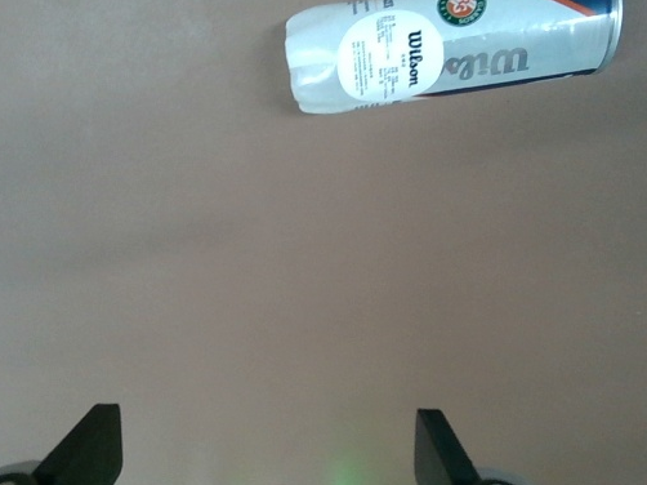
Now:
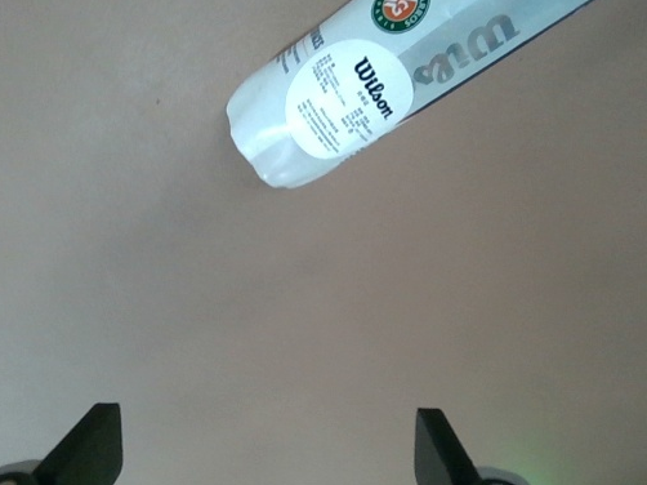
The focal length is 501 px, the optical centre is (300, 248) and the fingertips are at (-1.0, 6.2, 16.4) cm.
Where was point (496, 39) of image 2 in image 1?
[512, 65]
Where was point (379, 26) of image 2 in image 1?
[440, 13]
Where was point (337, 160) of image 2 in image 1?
[356, 103]
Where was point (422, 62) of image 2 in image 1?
[456, 55]
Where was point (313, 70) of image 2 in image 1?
[377, 21]
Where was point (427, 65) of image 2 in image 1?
[459, 59]
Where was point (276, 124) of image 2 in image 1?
[328, 49]
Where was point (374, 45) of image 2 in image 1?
[430, 25]
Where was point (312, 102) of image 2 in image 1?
[365, 45]
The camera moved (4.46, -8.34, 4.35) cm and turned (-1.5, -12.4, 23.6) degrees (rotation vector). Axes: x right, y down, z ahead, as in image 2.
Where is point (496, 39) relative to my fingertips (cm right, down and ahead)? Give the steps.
Same point in image 1: (512, 65)
Lens distortion: small
Corrected for the turn = (512, 65) rotated by (1.5, 12.4, -23.6) degrees = (544, -72)
Disparity in y = -72 - 39 = -111 px
Pixels from centre = -72 - 248 = -320 px
Depth = (focal length · move down - pixels from centre · move ahead) / disparity = (501 · (-8.34) - (-320) · 4.35) / (-111) = (-4178.34 - (-1392)) / (-111) = -2786.34 / (-111) = 25.1 cm
Right of the camera ≈ 9.9 cm
Down from the camera ≈ -10.6 cm
Offset = (right, down, depth) - fingertips = (9.9, -10.6, 25.1) - (-1.0, 6.2, 16.4) = (10.9, -16.8, 8.7) cm
Between the fingers? no
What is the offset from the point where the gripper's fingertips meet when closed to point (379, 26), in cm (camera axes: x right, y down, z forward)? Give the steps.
Same point in image 1: (440, 13)
Lens distortion: small
Corrected for the turn = (440, 13) rotated by (1.5, 12.4, -23.6) degrees = (444, -82)
Disparity in y = -82 - 26 = -108 px
Pixels from centre = -82 - 248 = -330 px
Depth = (focal length · move down - pixels from centre · move ahead) / disparity = (501 · (-8.34) - (-330) · 4.35) / (-108) = (-4178.34 - (-1435.5)) / (-108) = -2742.84 / (-108) = 25.4 cm
Right of the camera = (x - centre x) · depth / focal length = (379 - 300) · 25.4 / 501 = 4.0 cm
Down from the camera = (y - centre y) · depth / focal length = (26 - 248) · 25.4 / 501 = -11.3 cm
Offset = (right, down, depth) - fingertips = (4.0, -11.3, 25.4) - (-1.0, 6.2, 16.4) = (5.0, -17.5, 9.0) cm
Between the fingers? no
